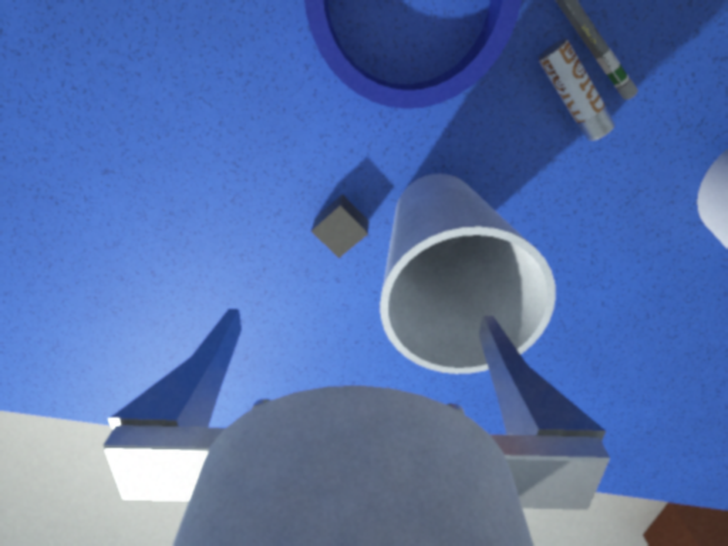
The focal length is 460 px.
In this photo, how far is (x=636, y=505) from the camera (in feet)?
5.369

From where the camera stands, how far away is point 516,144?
0.245 metres

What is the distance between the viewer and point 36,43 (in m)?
0.226

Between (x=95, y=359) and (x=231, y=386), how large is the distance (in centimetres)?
9.5

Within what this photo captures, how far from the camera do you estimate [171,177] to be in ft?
0.845

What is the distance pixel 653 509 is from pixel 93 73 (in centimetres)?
207.1

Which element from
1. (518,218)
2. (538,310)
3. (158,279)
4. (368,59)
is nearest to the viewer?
(538,310)

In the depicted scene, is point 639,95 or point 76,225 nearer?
point 639,95

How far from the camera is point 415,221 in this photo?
19.2cm

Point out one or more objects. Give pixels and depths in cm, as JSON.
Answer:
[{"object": "battery", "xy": [576, 90], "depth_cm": 21.9}, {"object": "pencil", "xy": [599, 47], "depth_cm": 21.6}, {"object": "block", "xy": [340, 226], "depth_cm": 24.9}, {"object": "cup", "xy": [459, 277], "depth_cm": 24.4}]

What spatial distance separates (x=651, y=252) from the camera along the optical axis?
27.5cm

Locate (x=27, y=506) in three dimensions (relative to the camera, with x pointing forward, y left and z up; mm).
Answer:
(1702, 1249, -869)

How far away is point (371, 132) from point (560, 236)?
12.7 centimetres

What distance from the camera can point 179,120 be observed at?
9.54 inches

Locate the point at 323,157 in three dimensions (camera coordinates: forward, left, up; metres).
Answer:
(0.251, 0.022, 0.063)

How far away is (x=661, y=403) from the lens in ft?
1.091

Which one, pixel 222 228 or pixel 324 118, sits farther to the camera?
pixel 222 228

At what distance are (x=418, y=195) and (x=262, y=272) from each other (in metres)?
0.115
